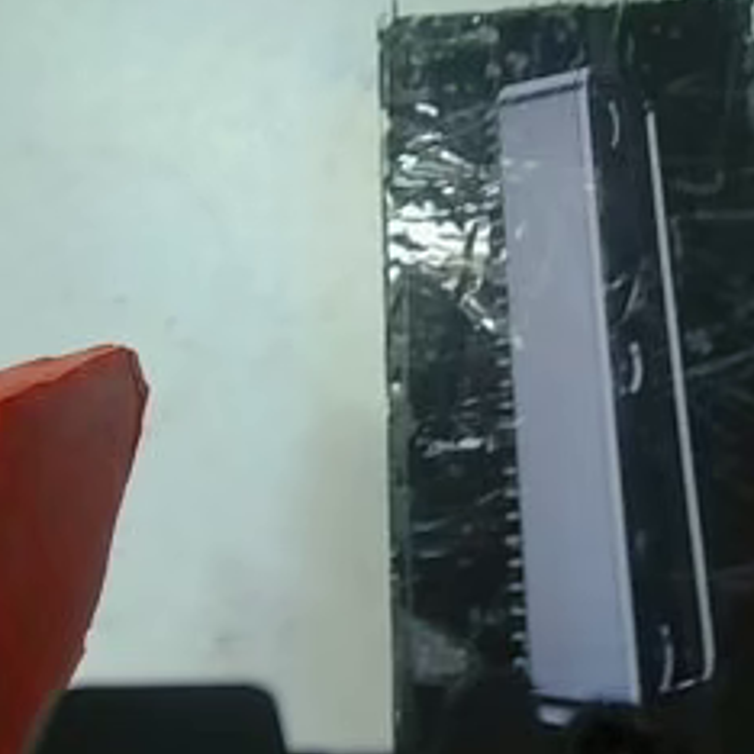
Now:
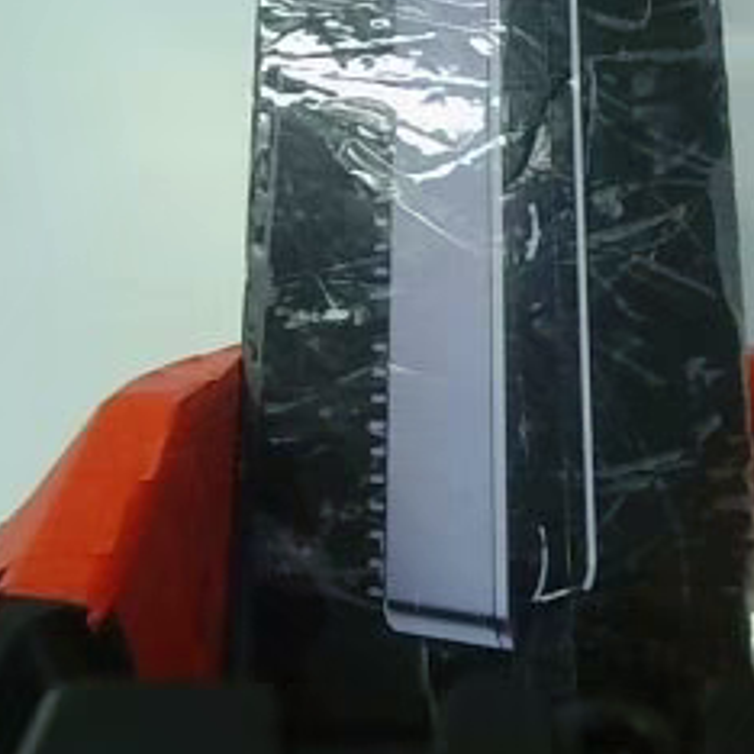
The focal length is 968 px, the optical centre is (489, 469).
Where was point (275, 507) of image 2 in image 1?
moved
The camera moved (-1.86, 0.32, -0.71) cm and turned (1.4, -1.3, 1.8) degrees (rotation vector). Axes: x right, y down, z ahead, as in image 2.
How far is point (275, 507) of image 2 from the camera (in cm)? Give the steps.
In image 1: it moved, so can't triangulate
Depth by eye ≈ 11.0 cm
